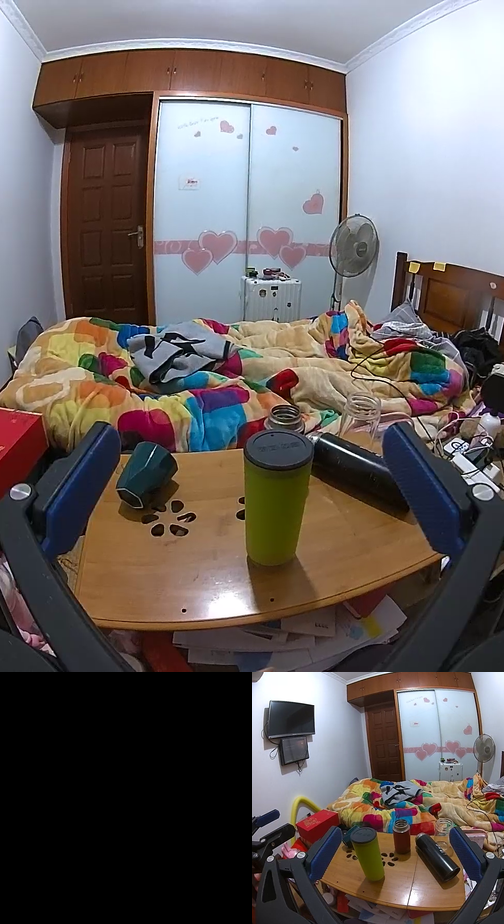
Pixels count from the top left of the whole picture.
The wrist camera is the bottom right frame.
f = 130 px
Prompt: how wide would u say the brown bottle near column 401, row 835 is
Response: 58 millimetres

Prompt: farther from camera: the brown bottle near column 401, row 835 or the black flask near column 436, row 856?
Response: My answer is the brown bottle.

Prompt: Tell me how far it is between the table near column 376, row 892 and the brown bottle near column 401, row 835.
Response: Estimated: 208 millimetres.

